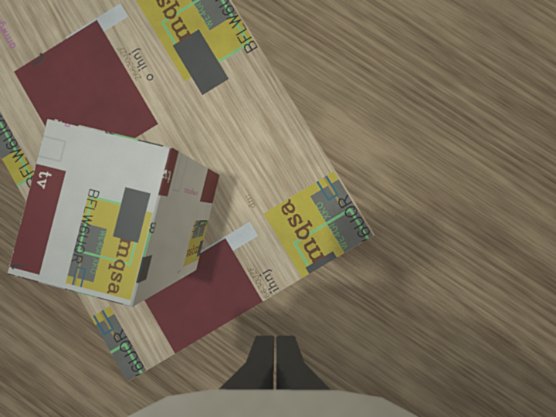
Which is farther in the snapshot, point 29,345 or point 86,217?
point 29,345

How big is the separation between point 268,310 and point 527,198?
0.203 metres

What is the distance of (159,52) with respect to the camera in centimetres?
22.5

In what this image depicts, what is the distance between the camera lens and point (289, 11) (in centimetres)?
22.4

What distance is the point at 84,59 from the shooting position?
227 mm

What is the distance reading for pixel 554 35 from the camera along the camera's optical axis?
216 mm

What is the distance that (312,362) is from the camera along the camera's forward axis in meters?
0.217

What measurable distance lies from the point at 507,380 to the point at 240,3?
337mm

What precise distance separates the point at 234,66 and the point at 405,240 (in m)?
0.180

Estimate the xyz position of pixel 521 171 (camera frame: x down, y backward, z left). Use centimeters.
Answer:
(-2.6, -21.5, -17.6)

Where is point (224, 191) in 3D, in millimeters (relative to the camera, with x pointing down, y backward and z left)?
(-12, -221, 40)

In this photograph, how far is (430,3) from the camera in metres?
0.220

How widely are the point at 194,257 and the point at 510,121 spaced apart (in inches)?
9.71

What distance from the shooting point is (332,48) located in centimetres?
22.2

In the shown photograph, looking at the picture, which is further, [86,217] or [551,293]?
[551,293]

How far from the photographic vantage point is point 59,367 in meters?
0.224
